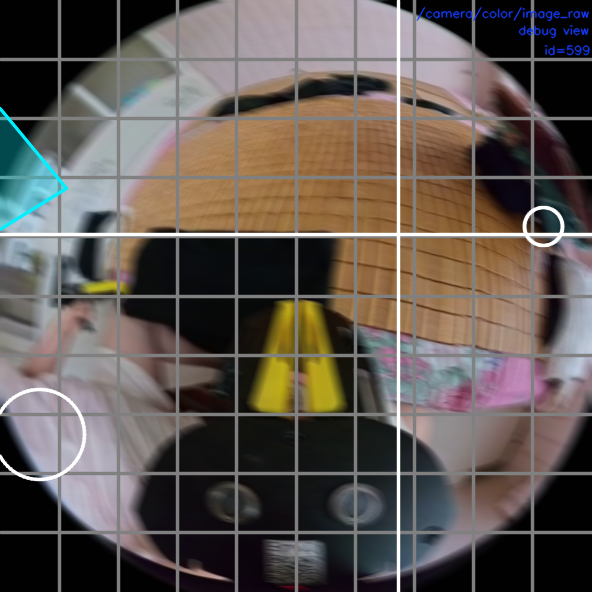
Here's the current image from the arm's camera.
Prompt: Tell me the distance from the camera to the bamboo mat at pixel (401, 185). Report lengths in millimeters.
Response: 236

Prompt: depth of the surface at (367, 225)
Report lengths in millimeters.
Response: 238

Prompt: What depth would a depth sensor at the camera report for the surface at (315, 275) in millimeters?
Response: 243

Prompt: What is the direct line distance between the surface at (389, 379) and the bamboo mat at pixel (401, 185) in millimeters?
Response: 323

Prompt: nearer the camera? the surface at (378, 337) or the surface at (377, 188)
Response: surface at (378, 337)

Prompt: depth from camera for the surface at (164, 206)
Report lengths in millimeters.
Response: 420

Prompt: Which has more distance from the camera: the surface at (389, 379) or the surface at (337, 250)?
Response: surface at (337, 250)

